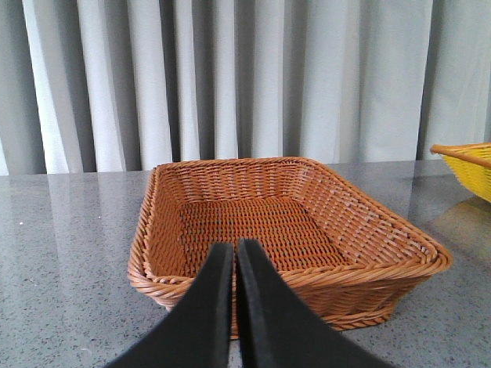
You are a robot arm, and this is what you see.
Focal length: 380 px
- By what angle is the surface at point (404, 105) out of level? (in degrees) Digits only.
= 85
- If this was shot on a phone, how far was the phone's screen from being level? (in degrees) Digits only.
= 73
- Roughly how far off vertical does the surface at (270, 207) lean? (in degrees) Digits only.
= 88
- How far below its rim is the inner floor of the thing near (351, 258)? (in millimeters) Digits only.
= 56
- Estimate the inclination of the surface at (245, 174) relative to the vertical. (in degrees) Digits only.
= 20
